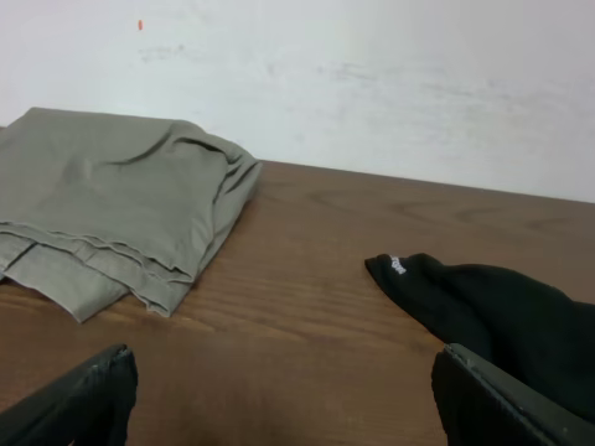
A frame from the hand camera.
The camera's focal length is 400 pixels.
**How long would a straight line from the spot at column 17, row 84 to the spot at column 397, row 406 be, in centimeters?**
~63.0 cm

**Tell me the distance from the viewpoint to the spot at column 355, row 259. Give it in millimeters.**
~433 mm

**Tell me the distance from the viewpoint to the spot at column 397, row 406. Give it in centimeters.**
~28.5 cm

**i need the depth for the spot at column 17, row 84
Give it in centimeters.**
~55.6 cm

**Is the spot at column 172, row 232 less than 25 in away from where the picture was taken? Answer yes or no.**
yes

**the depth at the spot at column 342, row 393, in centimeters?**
~28.8 cm

